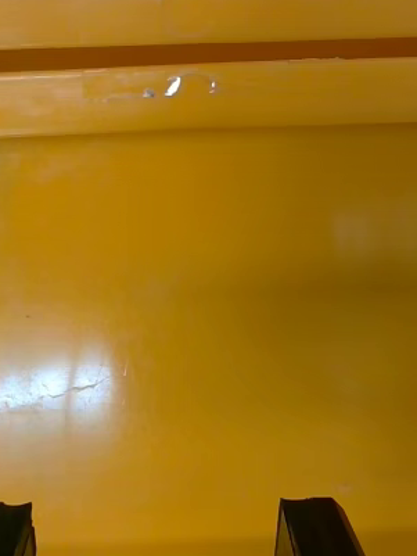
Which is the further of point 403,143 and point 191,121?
point 403,143

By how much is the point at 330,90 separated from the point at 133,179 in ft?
0.298

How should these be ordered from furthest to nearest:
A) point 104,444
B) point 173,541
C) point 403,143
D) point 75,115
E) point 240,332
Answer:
point 173,541
point 104,444
point 240,332
point 403,143
point 75,115

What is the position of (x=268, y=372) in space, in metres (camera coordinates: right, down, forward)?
(0.026, 0.042, 0.245)

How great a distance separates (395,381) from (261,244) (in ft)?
0.311

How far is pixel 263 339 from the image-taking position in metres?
0.237

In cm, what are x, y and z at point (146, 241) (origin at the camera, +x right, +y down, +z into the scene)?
(-2.5, -1.4, 21.2)

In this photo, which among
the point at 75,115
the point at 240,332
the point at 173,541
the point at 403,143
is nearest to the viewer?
the point at 75,115

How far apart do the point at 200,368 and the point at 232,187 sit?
0.083m

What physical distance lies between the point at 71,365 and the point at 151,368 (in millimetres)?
35

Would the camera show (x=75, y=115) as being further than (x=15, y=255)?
No

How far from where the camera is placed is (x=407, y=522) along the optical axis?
299mm

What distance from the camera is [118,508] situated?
0.277 meters

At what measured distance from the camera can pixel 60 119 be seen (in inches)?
4.96

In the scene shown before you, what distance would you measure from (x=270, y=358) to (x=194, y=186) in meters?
0.085

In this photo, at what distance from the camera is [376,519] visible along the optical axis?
0.970 ft

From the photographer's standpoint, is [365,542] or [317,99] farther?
[365,542]

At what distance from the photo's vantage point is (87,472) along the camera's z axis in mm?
264

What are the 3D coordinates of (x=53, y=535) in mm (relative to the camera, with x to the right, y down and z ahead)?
(-82, 135, 282)

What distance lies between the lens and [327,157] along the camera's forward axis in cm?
20.4

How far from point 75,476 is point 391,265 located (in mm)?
177

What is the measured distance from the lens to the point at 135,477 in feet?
0.879

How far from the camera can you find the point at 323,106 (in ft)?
0.429
